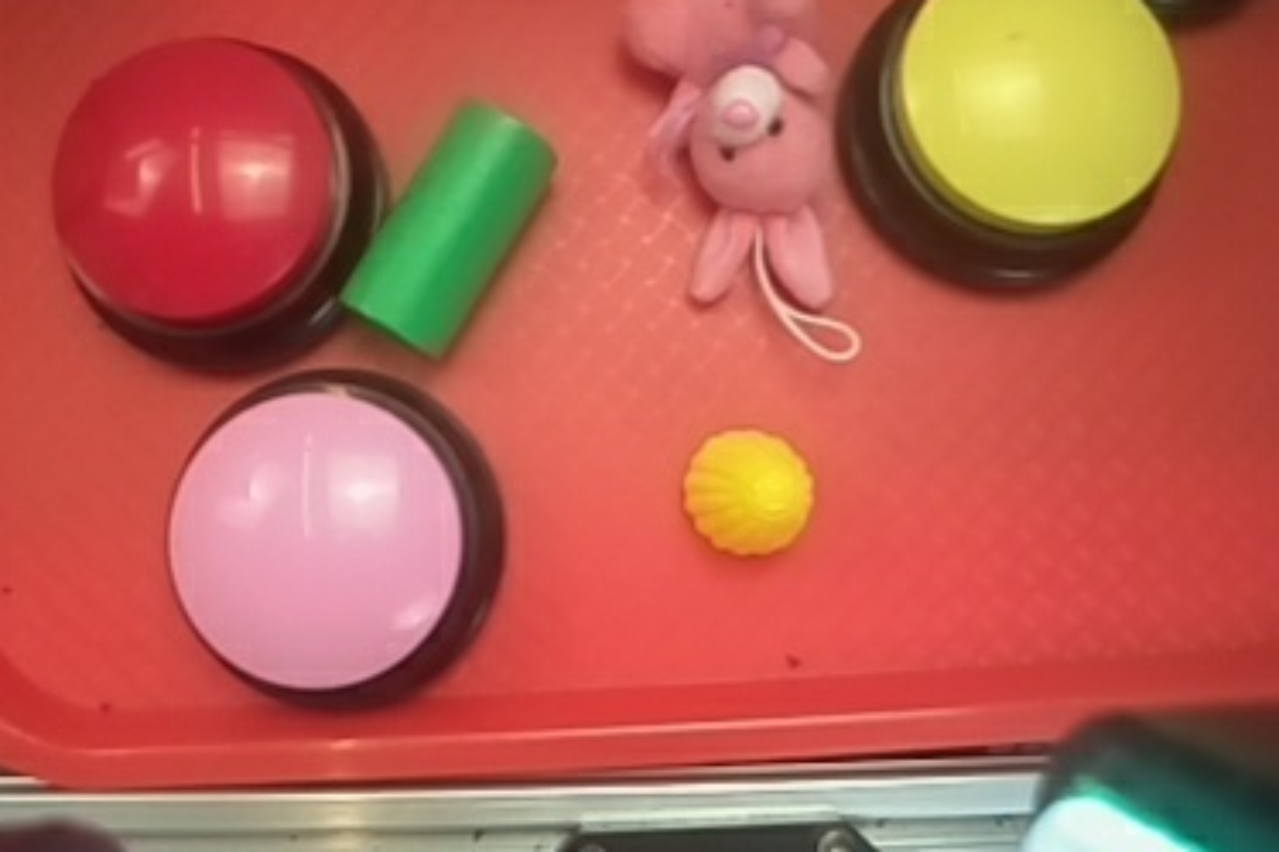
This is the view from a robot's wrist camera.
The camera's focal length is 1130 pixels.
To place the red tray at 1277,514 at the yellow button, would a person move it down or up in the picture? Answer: Up.
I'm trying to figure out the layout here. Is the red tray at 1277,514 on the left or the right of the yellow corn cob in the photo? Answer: Right.
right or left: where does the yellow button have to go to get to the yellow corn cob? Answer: Left.
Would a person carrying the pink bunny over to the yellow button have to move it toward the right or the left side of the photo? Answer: Right.
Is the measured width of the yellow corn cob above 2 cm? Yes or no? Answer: Yes.
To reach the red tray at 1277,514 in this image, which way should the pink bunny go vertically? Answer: Down.
